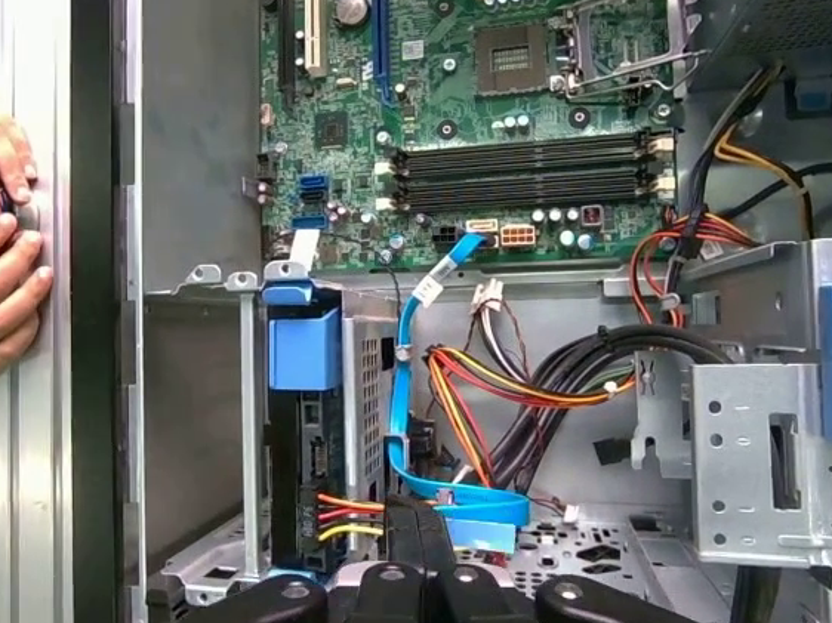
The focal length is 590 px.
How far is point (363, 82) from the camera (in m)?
0.360
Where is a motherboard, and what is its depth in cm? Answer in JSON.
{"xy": [458, 89], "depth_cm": 34.6}
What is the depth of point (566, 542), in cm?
30.6
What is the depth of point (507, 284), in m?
0.345
